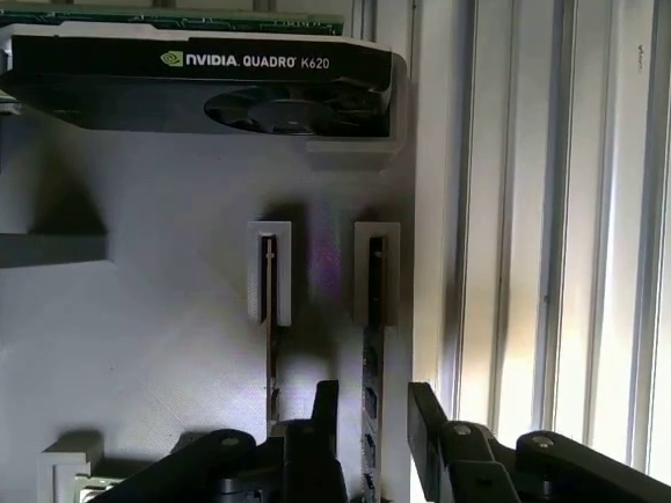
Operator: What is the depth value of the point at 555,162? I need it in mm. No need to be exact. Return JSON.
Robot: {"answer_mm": 180}
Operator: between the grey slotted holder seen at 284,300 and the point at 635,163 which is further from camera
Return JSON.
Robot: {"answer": "point at 635,163"}
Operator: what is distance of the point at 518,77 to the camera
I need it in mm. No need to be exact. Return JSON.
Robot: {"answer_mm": 178}
